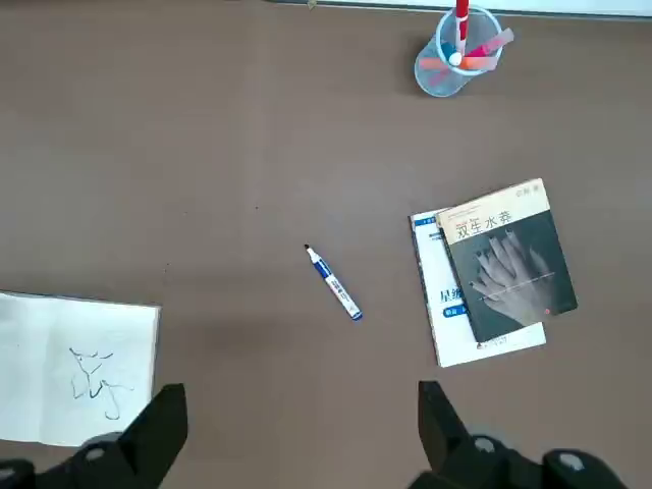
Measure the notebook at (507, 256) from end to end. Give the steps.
True size ≈ 20.8 cm
Opposite edges: (488, 195), (529, 324)
Size in pixels = √((529 - 488)² + (324 - 195)²) = 135 px
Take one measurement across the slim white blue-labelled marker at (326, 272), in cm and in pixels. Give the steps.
True size ≈ 13.8 cm
Opposite edges: (305, 244), (360, 319)
Size in pixels = √((360 - 305)² + (319 - 244)²) = 93 px
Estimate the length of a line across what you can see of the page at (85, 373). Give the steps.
True size ≈ 14.7 cm
Opposite edges: (45, 370), (152, 380)
Size in pixels = √((152 - 45)² + (380 - 370)²) = 107 px
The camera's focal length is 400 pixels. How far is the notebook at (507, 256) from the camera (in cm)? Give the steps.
Depth = focal length × true size / size in pixels = 400 × 20.8 / 135 = 61.6 cm
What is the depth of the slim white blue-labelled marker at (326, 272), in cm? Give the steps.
Depth = focal length × true size / size in pixels = 400 × 13.8 / 93 = 59.4 cm
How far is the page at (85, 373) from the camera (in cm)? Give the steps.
Depth = focal length × true size / size in pixels = 400 × 14.7 / 107 = 55.0 cm
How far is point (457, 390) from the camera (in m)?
0.62
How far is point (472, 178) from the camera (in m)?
0.60
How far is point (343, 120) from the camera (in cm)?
58.8
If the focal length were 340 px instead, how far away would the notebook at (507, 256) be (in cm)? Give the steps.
Depth = focal length × true size / size in pixels = 340 × 20.8 / 135 = 52.4 cm
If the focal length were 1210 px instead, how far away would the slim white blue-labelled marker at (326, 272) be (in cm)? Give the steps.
Depth = focal length × true size / size in pixels = 1210 × 13.8 / 93 = 179.5 cm
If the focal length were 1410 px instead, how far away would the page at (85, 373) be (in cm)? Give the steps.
Depth = focal length × true size / size in pixels = 1410 × 14.7 / 107 = 193.7 cm
